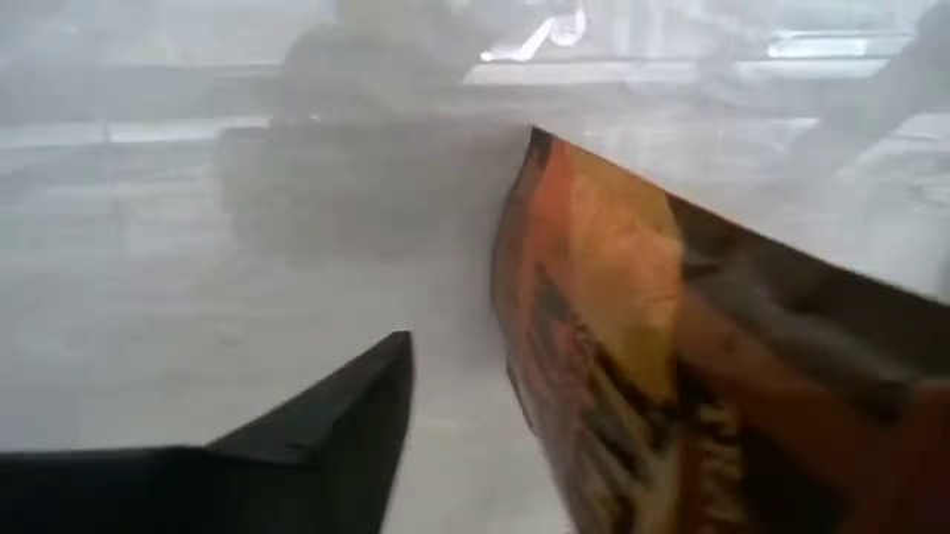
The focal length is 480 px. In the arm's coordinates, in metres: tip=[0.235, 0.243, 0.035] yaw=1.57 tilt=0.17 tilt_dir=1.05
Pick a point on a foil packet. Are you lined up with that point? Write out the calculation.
Foil packet: pixel (670, 370)
Going straight down, the gripper lands at: (527, 350)
Error right in the image ≈ 0.006 m
Error up in the image ≈ 0.027 m (measured parallel to the ground, though from here the point appears below the landing spot)
Image right, in the arm's axes = (cos(yaw), sin(yaw)) = (cos(1.57), sin(1.57)) = (0.001, 1.000)
Image up, in the arm's axes = (-sin(yaw), cos(yaw)) = (-1.000, 0.001)
Move = error right * image right + error up * image up = 0.006 * (0.001, 1.000) + 0.027 * (-1.000, 0.001) = (-0.027, 0.006) m
New position = tip + move = (0.235, 0.243) + (-0.027, 0.006) = (0.208, 0.249) m
Distance to move = sqrt((-0.027)^2 + 0.006^2) = 0.028 m
Lined up (within 0.02 m)? 0.028 >= 0.02, so no
